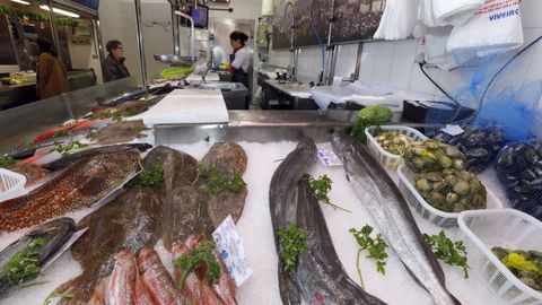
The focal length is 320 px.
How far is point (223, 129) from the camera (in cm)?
115.4
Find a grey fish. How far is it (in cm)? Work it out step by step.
Location: (93, 151)
Endpoints: (42, 166), (150, 145)
Span in pixels = sqrt((150 - 42)**2 + (166 - 145)**2) = 110 px
True span ~ 30.7 cm
Distance = focal length * true span / span in pixels = 320 * 30.7 / 110 = 89.3 cm
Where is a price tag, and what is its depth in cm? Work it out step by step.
Location: (233, 251)
Endpoints: (223, 221), (243, 282)
Span in pixels = sqrt((243 - 223)**2 + (282 - 221)**2) = 64 px
True span ~ 12.8 cm
Distance = focal length * true span / span in pixels = 320 * 12.8 / 64 = 64.0 cm
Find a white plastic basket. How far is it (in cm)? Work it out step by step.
Location: (429, 208)
Endpoints: (399, 188), (501, 208)
Span in pixels = sqrt((501 - 399)**2 + (208 - 188)**2) = 104 px
True span ~ 27.2 cm
Distance = focal length * true span / span in pixels = 320 * 27.2 / 104 = 83.7 cm
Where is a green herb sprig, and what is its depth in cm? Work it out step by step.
Location: (372, 249)
Endpoints: (364, 226), (376, 270)
Span in pixels = sqrt((376 - 364)**2 + (270 - 226)**2) = 46 px
True span ~ 10.2 cm
Distance = focal length * true span / span in pixels = 320 * 10.2 / 46 = 71.0 cm
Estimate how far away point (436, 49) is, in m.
1.277
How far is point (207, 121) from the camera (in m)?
1.115
